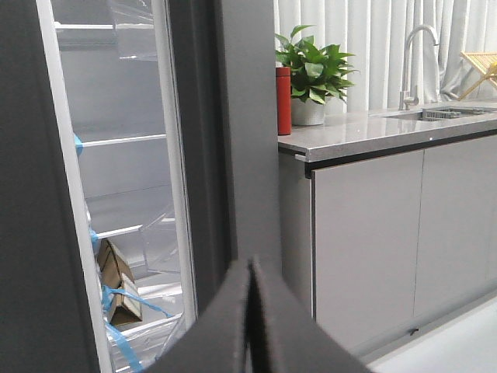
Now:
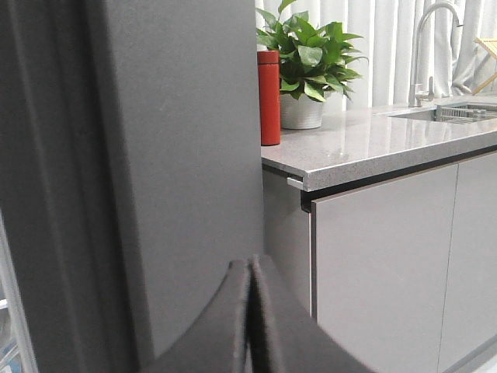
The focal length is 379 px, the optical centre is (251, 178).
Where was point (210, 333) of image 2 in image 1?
on the gripper
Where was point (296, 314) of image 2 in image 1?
on the gripper
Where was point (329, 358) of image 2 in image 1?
on the gripper
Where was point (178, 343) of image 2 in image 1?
on the gripper
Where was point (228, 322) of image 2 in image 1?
on the gripper
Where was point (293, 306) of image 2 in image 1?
on the gripper
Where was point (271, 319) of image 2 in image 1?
on the gripper
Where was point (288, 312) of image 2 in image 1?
on the gripper
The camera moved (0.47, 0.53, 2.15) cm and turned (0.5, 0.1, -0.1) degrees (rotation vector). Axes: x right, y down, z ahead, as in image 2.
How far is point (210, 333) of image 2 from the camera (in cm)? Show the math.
Same point in image 1: it moves with the camera, so can't triangulate
Depth: about 7.4 cm
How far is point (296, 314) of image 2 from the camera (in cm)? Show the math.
Same point in image 1: it moves with the camera, so can't triangulate
Depth: about 8.1 cm
